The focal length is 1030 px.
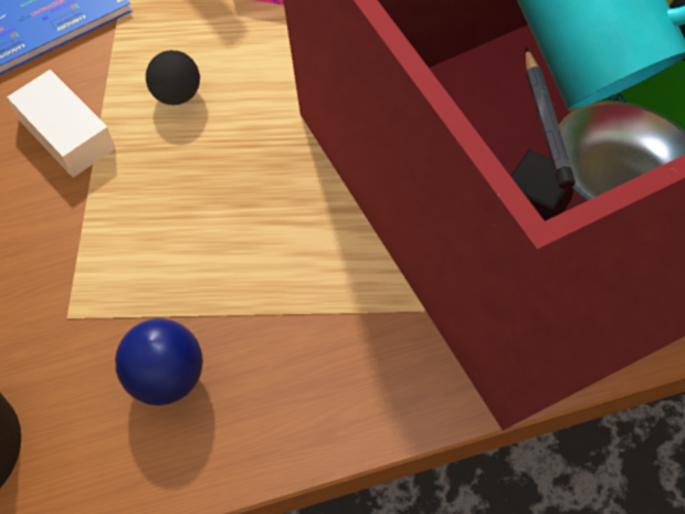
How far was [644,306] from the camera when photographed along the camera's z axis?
605 mm

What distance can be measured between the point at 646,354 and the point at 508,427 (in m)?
0.106

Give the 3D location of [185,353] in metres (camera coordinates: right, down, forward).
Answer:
(-0.100, 0.061, 0.652)

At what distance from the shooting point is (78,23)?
0.862 m

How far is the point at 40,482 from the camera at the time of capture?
66.2cm

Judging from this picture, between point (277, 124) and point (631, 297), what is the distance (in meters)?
0.333

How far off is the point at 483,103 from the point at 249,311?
24.8cm

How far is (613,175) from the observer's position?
68.5 cm

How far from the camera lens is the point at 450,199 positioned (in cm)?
55.9

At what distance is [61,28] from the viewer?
2.822ft

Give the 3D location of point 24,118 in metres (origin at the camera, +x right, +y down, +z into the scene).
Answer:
(-0.246, -0.107, 0.796)

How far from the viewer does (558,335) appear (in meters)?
0.575

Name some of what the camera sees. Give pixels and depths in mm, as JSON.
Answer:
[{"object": "pencil", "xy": [549, 124], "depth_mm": 665}, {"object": "ball", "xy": [172, 77], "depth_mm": 787}, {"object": "block", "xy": [62, 123], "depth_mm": 783}]

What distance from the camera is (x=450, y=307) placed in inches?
25.61

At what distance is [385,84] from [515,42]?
0.944 feet
